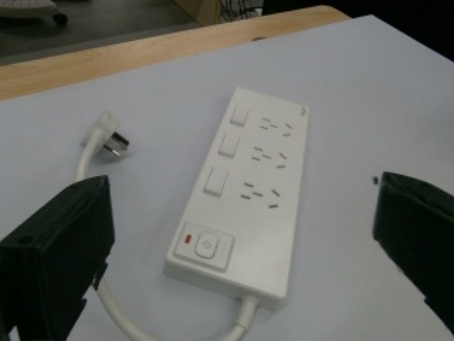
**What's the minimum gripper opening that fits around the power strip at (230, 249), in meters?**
around 0.084 m

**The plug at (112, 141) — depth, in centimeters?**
around 27.9 cm

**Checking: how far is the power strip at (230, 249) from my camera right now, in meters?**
around 0.217 m

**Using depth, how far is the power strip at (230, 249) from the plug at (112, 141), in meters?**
around 0.146 m

